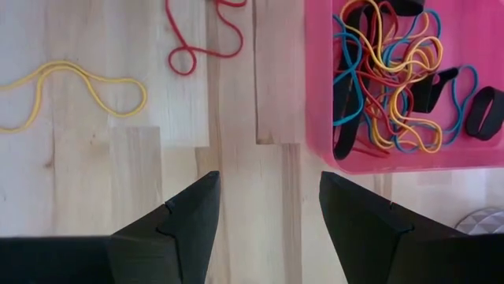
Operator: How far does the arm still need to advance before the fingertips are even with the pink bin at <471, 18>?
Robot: 0.213 metres
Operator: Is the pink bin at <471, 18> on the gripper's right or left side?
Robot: right
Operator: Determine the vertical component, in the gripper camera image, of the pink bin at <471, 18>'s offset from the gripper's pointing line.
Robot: 0.084 metres up
